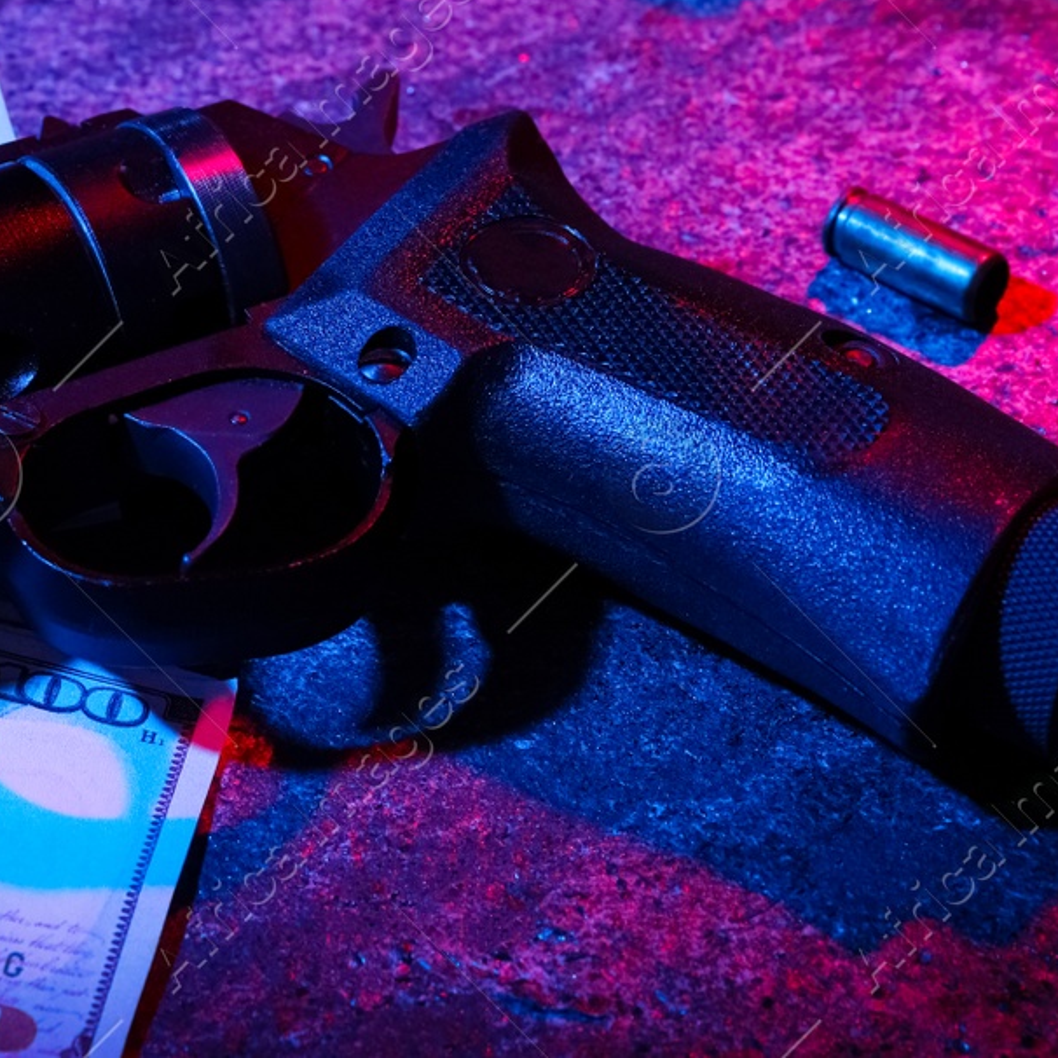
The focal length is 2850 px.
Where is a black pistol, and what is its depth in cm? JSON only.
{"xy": [297, 430], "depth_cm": 29.7}
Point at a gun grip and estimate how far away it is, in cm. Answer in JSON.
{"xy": [693, 433], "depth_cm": 28.0}
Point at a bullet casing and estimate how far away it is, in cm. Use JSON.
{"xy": [917, 257], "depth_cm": 33.7}
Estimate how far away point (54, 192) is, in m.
0.296
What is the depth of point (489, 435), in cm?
29.2
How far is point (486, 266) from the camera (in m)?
0.295
